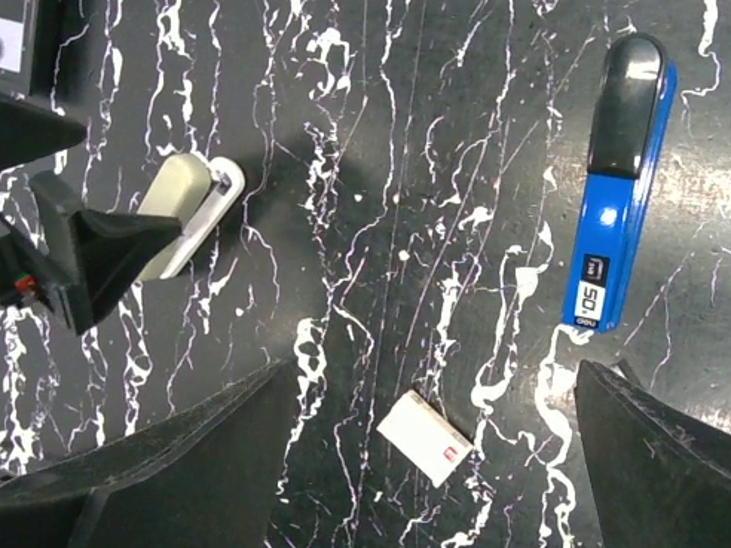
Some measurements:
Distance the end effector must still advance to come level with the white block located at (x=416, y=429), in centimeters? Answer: Roughly 9 centimeters
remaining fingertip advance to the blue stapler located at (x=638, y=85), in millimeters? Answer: Roughly 163 millimeters
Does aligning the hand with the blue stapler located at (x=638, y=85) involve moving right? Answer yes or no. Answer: Yes
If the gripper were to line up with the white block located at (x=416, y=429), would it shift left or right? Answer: Left
